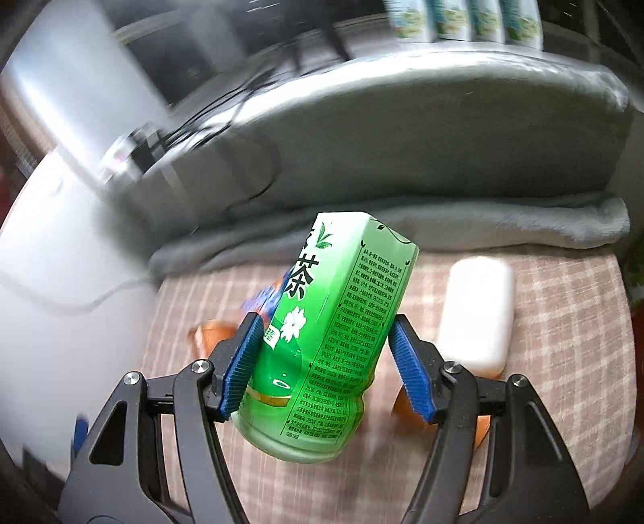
Quick one: depth of the surface at (381,365)? (in centimetres) Return JSON.
Answer:
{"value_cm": 22.8}
Let me know the depth of the surface at (189,164). (in centimetres) Return JSON.
Answer:
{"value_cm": 24.9}
the depth at the surface at (303,432)? (in centimetres) Return JSON.
Answer:
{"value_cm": 8.5}
The surface at (189,132) is further than the surface at (298,329) by how much? (in centimetres) Return JSON.
Answer:
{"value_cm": 15.0}
Is the surface at (381,200) further back in the scene than the surface at (257,418)? Return JSON.
Answer:
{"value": true}
